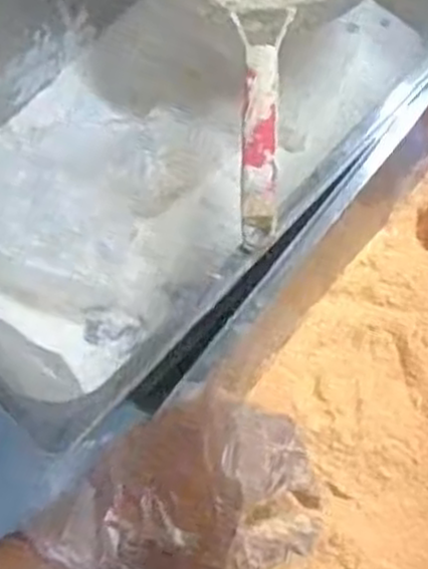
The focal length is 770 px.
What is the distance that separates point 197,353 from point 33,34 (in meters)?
0.352

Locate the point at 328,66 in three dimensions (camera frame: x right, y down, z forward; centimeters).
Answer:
(10.7, -20.6, 71.0)

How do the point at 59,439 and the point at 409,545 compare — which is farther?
the point at 409,545

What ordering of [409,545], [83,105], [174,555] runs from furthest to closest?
[83,105]
[409,545]
[174,555]

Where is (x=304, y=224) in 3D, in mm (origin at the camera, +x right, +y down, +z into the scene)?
(63, -42, 527)

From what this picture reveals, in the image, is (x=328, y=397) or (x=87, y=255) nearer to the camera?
(x=328, y=397)

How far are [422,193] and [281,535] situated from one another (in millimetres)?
325

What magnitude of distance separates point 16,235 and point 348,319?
27.3 cm

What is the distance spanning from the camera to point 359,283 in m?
0.629

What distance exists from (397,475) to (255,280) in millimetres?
197

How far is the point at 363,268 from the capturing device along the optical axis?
63.2 centimetres

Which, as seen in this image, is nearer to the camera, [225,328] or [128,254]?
[225,328]

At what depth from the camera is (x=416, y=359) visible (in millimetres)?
604

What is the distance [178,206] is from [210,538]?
12.96 inches

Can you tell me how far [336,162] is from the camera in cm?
52.4

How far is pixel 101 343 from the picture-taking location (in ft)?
2.197

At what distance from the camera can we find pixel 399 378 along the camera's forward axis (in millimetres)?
606

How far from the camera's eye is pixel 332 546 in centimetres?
55.7

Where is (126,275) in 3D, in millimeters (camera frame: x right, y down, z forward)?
(-72, -9, 672)

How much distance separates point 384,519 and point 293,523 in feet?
0.464

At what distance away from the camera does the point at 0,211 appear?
0.656m

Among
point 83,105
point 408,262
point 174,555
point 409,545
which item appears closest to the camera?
point 174,555

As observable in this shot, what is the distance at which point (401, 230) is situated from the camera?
650mm
